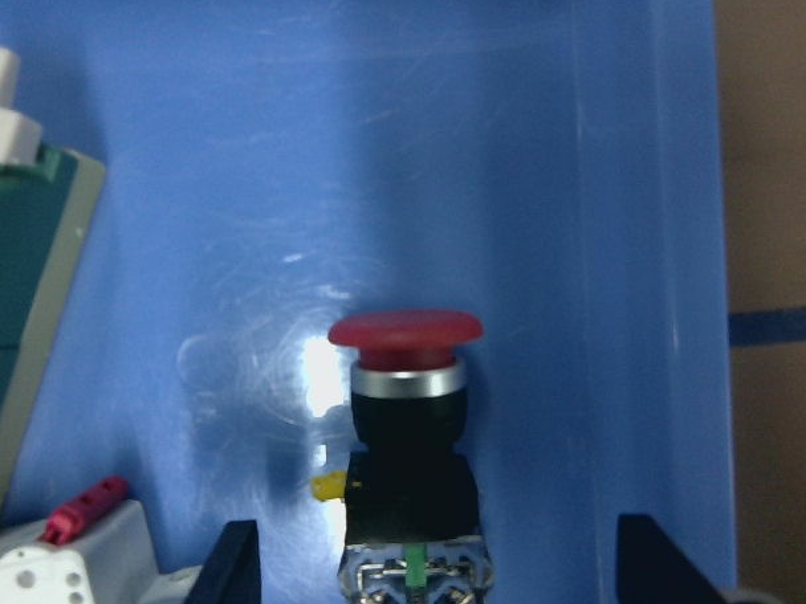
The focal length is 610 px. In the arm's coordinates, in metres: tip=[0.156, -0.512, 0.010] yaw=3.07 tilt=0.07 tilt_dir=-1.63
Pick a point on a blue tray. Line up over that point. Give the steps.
Blue tray: pixel (324, 158)
Where the gripper would land: (432, 533)
Error right in the image: about -0.028 m
Error up in the image: about 0.100 m
Image right, in the arm's axes = (cos(yaw), sin(yaw)) = (cos(3.07), sin(3.07)) = (-0.997, 0.072)
Image up, in the arm's axes = (-sin(yaw), cos(yaw)) = (-0.072, -0.997)
Move = error right * image right + error up * image up = -0.028 * (-0.997, 0.072) + 0.100 * (-0.072, -0.997) = (0.021, -0.102) m
Target = tip + move = (0.156, -0.512) + (0.021, -0.102) = (0.177, -0.614) m
Length of the move = sqrt(0.021^2 + (-0.102)^2) = 0.104 m
Lined up before the move (within 0.02 m)? 0.104 >= 0.02, so no
